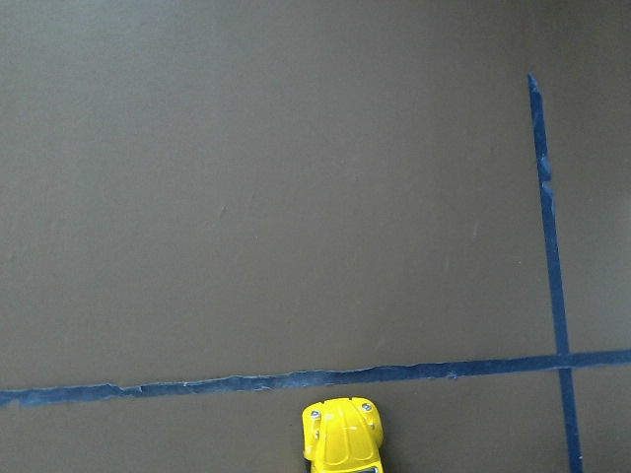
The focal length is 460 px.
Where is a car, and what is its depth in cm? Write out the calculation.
Pixel: (342, 429)
Edges: (304, 435), (383, 435)
Apparent size = 383 - 304 = 79 px
True size: about 4.6 cm
Distance = focal length * true size / apparent size = 460 * 4.6 / 79 = 26.8 cm
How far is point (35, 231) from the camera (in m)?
0.274
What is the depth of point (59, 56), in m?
0.290
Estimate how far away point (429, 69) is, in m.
0.329
